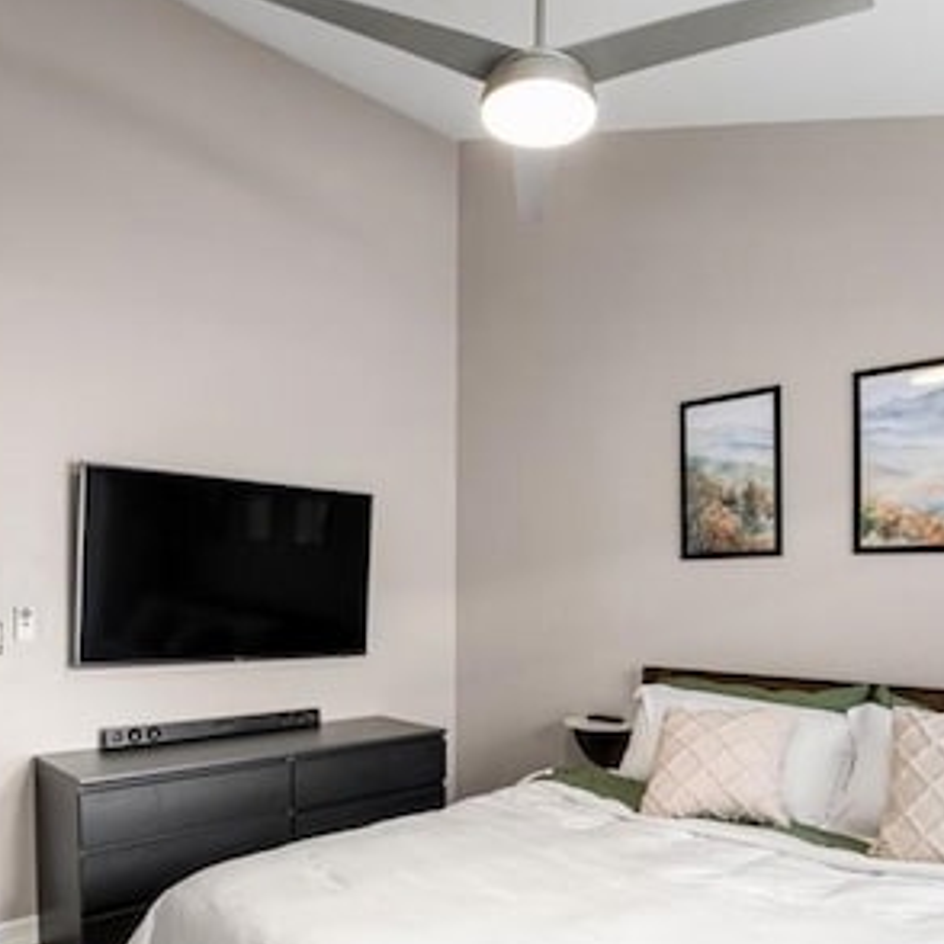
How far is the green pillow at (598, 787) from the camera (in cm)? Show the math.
Edge pixels: (550, 769), (640, 803)
Real span ≈ 34.7 cm
Apparent span = √((640 − 550)² + (803 − 769)²) = 96 px
Focal length ≈ 890 px
Distance = focal length × real span / apparent span = 890 × 34.7 / 96 = 321.7 cm
